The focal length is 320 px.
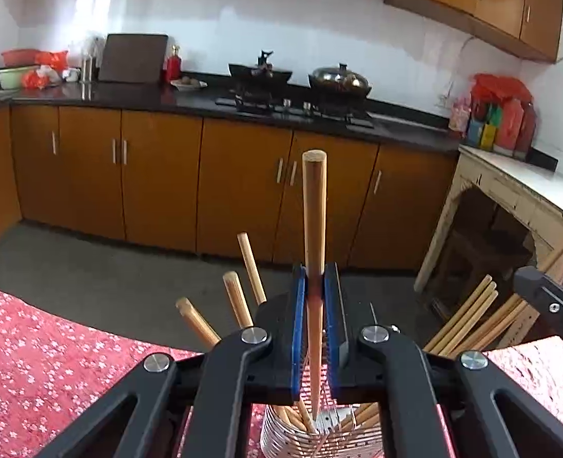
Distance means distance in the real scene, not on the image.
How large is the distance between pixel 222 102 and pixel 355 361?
1395mm

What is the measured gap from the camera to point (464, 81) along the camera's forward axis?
1618mm

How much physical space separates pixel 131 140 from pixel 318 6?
1.212 metres

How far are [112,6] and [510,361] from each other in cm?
231.7

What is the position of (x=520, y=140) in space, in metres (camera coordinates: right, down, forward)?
(1.423, -0.496, 1.448)

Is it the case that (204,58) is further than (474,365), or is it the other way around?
(204,58)

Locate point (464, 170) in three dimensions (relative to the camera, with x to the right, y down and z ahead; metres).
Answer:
(0.800, -0.243, 1.210)

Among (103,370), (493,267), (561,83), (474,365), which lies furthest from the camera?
(561,83)

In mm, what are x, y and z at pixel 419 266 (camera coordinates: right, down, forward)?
(752, 222, 1622)

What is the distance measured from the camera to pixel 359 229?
1477 millimetres

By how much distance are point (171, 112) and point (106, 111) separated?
31.3cm

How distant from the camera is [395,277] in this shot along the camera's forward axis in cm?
164.6

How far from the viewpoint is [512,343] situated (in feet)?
2.655

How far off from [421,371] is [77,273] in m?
1.571

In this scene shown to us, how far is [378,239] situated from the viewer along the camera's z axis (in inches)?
59.55

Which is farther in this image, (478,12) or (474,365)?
(478,12)

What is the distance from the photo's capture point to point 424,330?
1289 mm

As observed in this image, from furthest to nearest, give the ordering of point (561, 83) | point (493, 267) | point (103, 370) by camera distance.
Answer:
point (561, 83) → point (493, 267) → point (103, 370)

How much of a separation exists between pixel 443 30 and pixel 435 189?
1047 mm

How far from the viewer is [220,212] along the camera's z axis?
140.9 cm

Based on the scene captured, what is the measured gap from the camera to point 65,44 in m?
1.436

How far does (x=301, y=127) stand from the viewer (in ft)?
4.016

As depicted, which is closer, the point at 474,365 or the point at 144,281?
the point at 474,365
